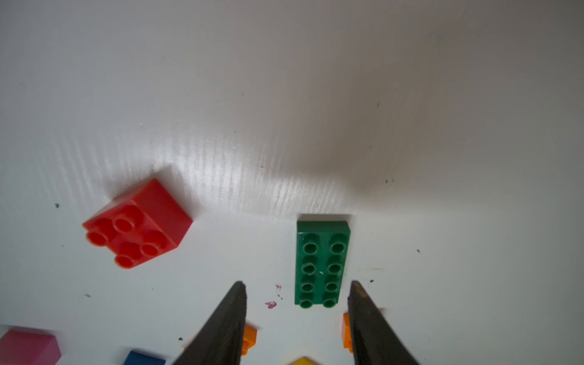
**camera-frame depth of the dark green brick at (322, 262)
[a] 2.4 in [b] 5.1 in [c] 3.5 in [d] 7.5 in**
b

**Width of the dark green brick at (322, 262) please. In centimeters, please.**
3.1 cm.

